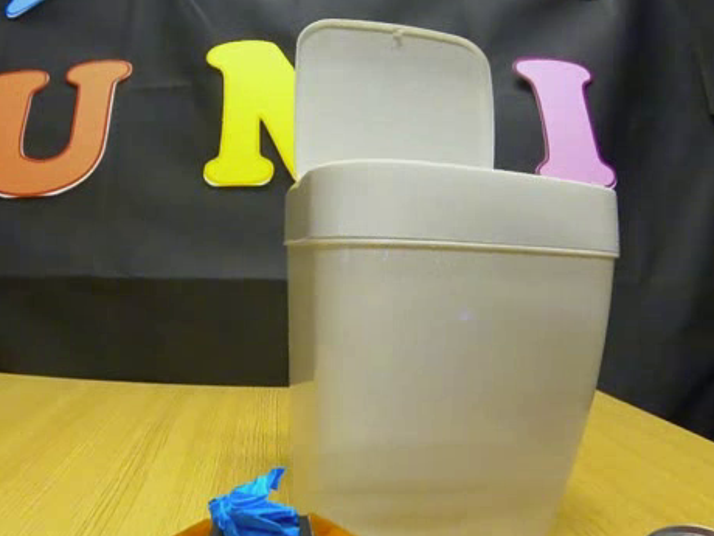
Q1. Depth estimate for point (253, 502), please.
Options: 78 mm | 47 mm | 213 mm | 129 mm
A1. 129 mm

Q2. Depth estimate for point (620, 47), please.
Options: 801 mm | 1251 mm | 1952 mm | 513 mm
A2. 801 mm

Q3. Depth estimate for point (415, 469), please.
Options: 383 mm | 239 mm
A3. 239 mm

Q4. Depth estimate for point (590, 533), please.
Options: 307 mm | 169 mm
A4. 307 mm

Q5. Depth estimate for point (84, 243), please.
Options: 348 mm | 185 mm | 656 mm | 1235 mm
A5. 656 mm

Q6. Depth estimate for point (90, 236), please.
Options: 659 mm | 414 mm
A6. 659 mm

